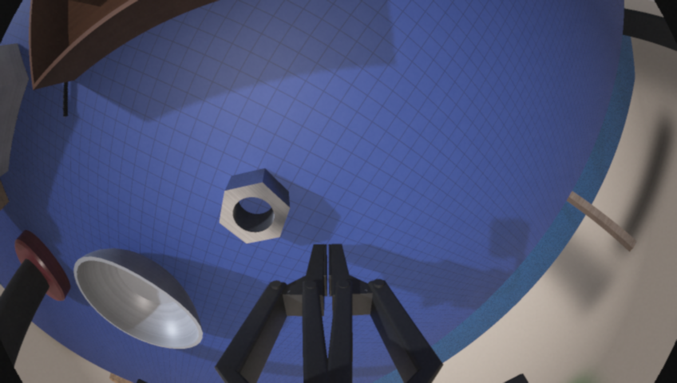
Q: Must the end effector translate rightward to align with the nut?
[A] No [B] Yes
A: A
Q: What's the straight-line gap from fingertip to the bowl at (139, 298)?
[A] 10.7 centimetres [B] 17.4 centimetres
A: B
Q: Please give the horizontal and the vertical move that line up the jaws with pixel (450, 123).
[A] 7.5 centimetres to the left, then 7.7 centimetres up [B] 7.5 centimetres to the left, then 7.7 centimetres down [C] 7.5 centimetres to the right, then 7.7 centimetres down [D] 7.5 centimetres to the right, then 7.7 centimetres up
A: D
Q: Estimate how far pixel (287, 238) sits to the left or right of the gripper tips.
[A] 2.5 centimetres to the right [B] 2.5 centimetres to the left
A: B
Q: how far from pixel (512, 78) are the gripper tips right now
[A] 17.5 centimetres [B] 81.0 centimetres [C] 174.0 centimetres [D] 37.7 centimetres
A: A
Q: I need the approach-axis distance from the fingertips to pixel (287, 238). [centimeters]
A: 0.8 centimetres
